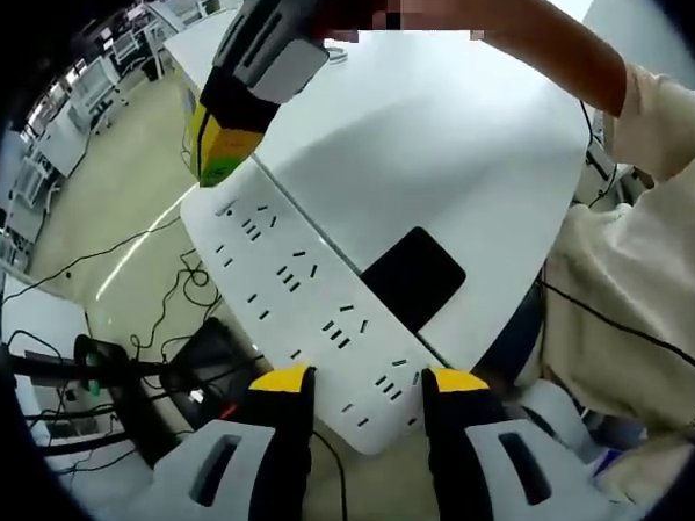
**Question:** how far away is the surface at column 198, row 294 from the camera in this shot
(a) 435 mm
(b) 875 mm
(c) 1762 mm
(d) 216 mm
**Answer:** (b) 875 mm

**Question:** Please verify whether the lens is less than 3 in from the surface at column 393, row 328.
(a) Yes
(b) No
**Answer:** (b) No

